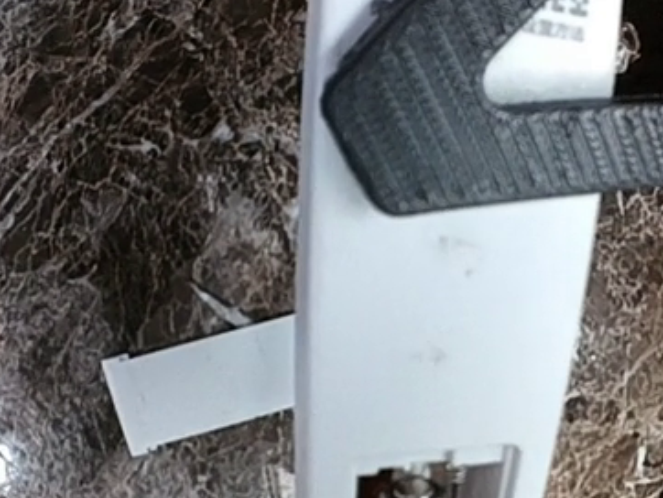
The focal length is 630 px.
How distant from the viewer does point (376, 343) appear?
7.2cm

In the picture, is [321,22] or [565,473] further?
[565,473]

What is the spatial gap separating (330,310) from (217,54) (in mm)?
116

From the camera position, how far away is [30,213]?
0.505ft

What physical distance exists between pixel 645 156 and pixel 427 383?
0.120ft

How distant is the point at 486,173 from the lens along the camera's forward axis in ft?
0.20

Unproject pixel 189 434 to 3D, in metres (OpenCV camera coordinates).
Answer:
(-0.038, 0.048, 0.158)

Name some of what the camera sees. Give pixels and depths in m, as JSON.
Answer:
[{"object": "white remote control", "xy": [440, 293], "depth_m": 0.071}]

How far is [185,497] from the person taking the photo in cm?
16.1

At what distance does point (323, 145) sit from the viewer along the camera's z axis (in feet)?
0.21

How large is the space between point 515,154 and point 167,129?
121mm

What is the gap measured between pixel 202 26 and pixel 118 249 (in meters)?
0.06

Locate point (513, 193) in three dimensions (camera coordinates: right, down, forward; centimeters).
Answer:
(1.8, -0.6, 6.2)

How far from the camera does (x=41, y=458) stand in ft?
0.50

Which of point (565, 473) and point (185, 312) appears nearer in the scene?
point (185, 312)

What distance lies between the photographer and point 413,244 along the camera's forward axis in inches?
2.70

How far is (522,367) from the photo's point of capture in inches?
2.93
